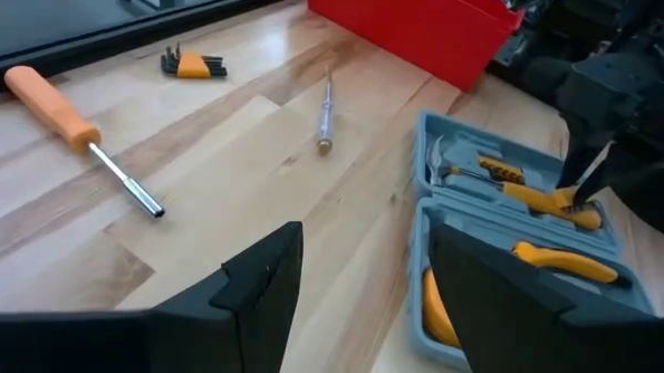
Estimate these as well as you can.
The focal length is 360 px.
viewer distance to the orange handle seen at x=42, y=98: 25.9 centimeters
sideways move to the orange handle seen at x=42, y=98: 22.6 centimeters to the left
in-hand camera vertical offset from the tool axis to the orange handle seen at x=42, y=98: 1.9 centimeters up
